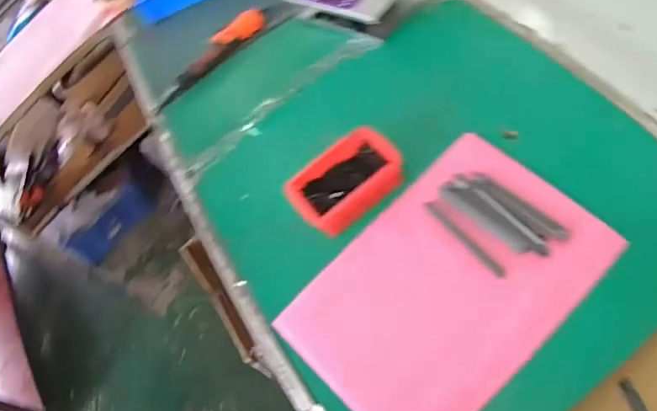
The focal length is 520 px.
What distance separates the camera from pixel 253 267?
81.6 cm

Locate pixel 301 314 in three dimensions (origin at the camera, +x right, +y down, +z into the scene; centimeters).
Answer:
(-3.8, 14.3, 67.9)

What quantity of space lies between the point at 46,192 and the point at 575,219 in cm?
178.3

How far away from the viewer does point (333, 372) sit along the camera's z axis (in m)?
0.616

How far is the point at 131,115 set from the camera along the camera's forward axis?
180.8cm

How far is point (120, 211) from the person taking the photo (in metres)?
2.037

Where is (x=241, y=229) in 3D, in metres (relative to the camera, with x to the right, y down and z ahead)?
(-0.145, 0.036, 0.853)

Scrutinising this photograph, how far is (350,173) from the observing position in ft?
2.483

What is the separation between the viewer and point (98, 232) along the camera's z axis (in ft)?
6.564

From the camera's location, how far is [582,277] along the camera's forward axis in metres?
0.575

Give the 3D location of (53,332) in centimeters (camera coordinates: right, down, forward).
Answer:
(-121.8, 47.6, 196.5)

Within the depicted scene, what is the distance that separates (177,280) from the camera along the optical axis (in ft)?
5.965

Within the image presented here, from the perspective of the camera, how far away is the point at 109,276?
1968 millimetres
